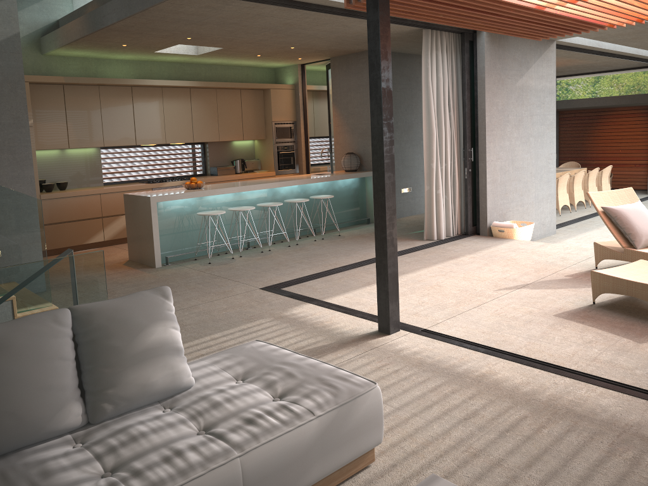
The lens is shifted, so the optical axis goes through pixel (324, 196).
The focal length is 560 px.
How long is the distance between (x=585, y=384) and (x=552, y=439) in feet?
2.36

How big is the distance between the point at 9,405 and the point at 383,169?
9.23ft

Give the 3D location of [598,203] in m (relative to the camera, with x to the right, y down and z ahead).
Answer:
(2.97, 0.08, 6.04)

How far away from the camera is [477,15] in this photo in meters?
6.07

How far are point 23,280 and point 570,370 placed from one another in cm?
324

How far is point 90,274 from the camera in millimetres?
3028

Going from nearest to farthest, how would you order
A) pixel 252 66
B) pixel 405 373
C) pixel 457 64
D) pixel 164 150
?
1. pixel 405 373
2. pixel 457 64
3. pixel 164 150
4. pixel 252 66

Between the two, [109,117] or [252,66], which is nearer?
[109,117]

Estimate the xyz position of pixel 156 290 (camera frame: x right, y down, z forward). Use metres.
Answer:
(-0.79, 0.45, 2.65)

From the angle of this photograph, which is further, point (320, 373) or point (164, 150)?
point (164, 150)

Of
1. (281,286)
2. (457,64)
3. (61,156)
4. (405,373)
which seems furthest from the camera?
(61,156)

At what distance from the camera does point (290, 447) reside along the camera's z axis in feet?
7.27

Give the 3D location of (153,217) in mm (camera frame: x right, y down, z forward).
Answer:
(-2113, 264, 6930)

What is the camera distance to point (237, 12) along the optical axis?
6.23m

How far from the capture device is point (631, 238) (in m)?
5.71

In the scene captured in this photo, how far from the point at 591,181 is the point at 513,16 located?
7507mm

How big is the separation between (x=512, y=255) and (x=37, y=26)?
752 cm

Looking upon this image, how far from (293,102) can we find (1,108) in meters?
5.97

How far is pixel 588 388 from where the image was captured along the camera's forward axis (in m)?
3.28

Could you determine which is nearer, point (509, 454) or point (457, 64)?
point (509, 454)

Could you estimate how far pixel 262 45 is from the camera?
846cm

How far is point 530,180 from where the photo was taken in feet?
29.4

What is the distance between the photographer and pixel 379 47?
408cm
